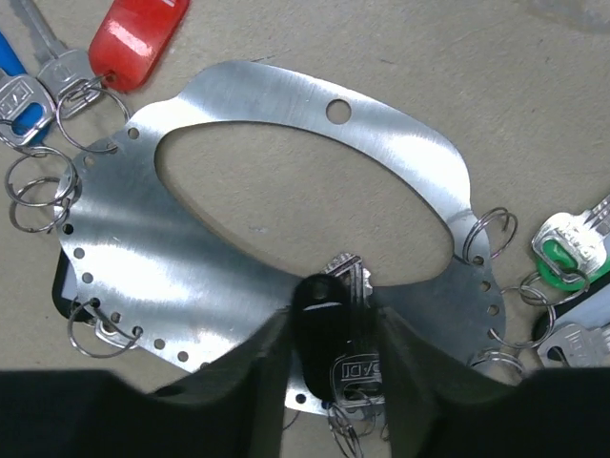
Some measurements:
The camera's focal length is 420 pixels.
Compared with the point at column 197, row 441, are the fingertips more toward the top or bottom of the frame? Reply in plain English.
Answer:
The fingertips are nearer the top of the frame than the point at column 197, row 441.
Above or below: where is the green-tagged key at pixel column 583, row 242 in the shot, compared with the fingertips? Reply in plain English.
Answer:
The green-tagged key at pixel column 583, row 242 appears above the fingertips in the shot.
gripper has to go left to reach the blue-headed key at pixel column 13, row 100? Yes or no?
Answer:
Yes
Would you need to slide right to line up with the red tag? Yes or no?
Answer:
No
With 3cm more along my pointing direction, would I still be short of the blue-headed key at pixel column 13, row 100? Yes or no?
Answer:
Yes
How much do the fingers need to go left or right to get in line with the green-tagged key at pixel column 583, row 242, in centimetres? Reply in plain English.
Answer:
The lateral move that lines the hand up with the green-tagged key at pixel column 583, row 242 is 9.1cm right.
